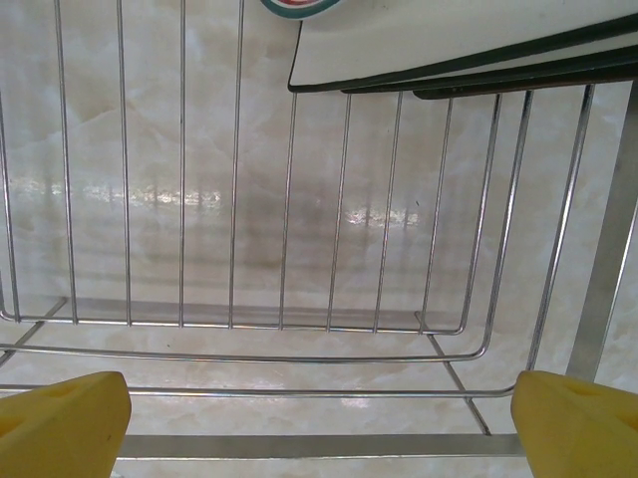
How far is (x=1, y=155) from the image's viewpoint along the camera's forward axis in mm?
225

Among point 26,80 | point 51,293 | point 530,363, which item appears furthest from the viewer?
point 51,293

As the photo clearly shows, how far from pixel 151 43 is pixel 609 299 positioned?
0.870ft

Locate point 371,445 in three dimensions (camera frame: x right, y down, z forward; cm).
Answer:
(2.3, 8.8, 16.8)

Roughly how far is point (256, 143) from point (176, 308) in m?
0.119

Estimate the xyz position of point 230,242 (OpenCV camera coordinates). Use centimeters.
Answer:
(-5.7, 0.0, 25.2)

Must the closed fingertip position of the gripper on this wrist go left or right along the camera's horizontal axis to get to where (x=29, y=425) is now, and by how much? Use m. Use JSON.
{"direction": "left", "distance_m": 0.050}

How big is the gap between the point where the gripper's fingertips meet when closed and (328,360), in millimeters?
180

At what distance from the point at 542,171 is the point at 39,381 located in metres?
0.367

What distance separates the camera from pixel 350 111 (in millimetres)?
243

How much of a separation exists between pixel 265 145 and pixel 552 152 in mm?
192

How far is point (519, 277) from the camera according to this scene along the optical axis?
10.99 inches

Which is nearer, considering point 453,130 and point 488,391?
point 488,391

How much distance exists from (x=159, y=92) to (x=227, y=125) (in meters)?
0.043

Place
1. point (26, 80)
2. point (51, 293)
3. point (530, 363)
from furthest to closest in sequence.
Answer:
point (51, 293)
point (26, 80)
point (530, 363)

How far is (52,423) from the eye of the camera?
0.068m

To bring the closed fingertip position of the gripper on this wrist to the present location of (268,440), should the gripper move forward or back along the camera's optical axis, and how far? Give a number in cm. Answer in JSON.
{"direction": "forward", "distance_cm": 7.3}

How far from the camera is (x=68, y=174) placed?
0.756ft

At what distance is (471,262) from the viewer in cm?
27.2

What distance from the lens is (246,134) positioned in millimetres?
240

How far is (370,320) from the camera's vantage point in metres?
0.274

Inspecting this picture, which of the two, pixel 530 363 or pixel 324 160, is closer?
pixel 530 363

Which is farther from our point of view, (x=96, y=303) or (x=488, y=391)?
(x=96, y=303)

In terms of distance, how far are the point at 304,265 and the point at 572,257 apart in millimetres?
194

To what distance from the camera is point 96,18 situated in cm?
21.8

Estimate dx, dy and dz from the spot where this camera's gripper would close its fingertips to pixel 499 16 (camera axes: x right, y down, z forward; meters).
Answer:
(0.052, -0.102, 0.020)

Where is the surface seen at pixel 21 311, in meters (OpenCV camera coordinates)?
(-0.190, 0.043, 0.248)
